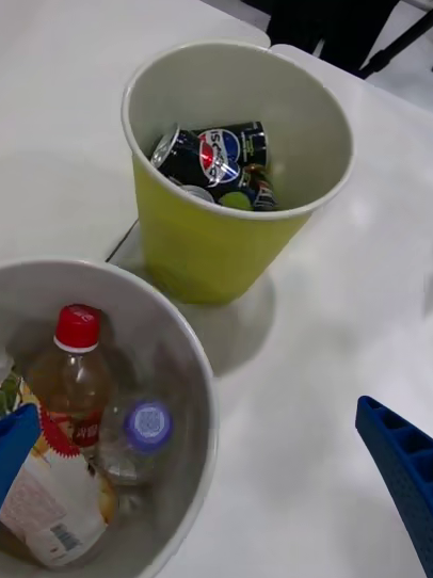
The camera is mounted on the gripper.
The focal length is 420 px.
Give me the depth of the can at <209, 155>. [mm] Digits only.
404

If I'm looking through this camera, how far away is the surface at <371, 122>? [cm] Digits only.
75

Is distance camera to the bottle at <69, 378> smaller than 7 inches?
No

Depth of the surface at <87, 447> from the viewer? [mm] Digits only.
316

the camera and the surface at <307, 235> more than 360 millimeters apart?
Yes

